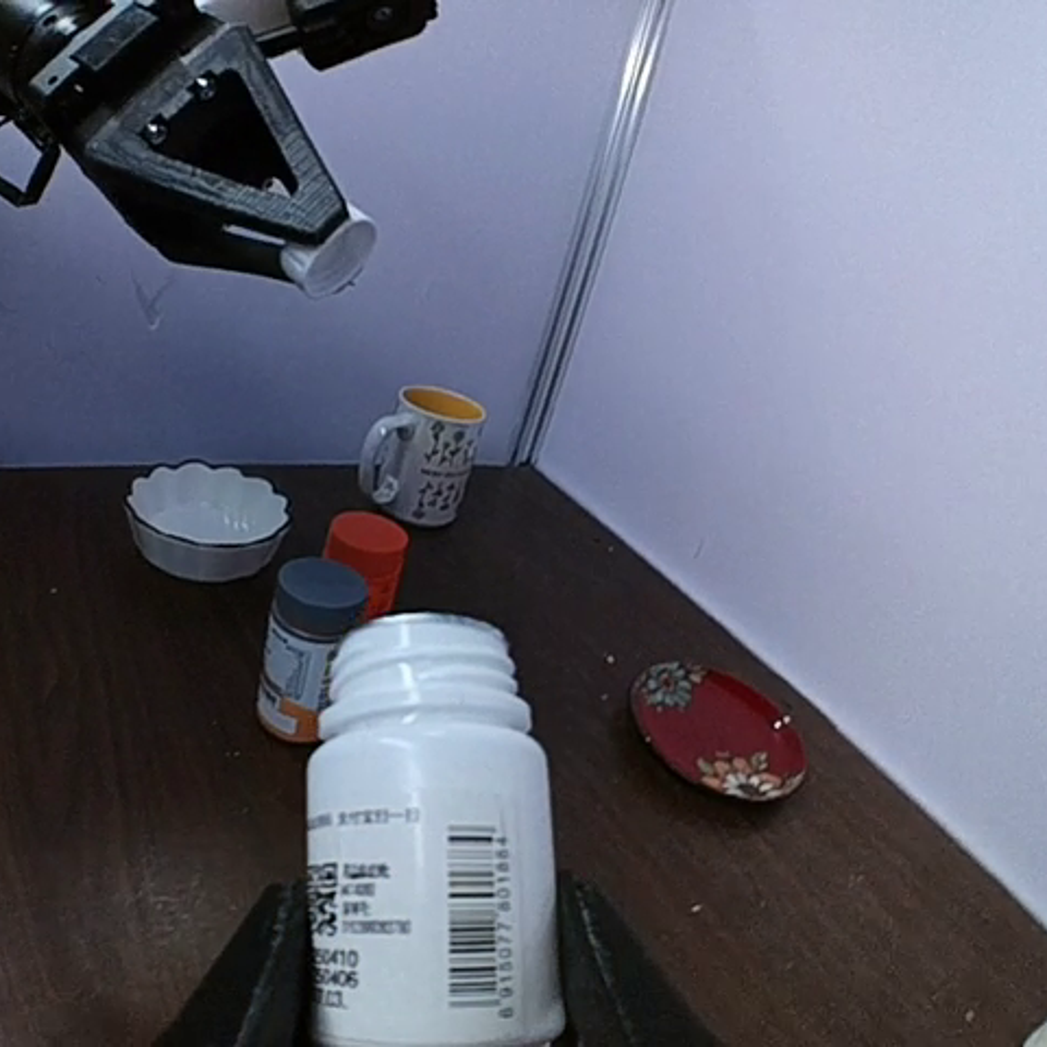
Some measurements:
Viewing this photo on a small screen that starts at the top and scrolls down, which of the cream mug or the white bottle near (435, 917) comes into view last?
a: the white bottle b: the cream mug
=> a
If this picture were rotated 90 degrees counterclockwise, which of the cream mug or the white bottle near (435, 917) would be further left?
a: the cream mug b: the white bottle
=> a
Which half of the photo would a careless crop have to discard to lose the bowl near (206, 513), right or left?
a: right b: left
=> b
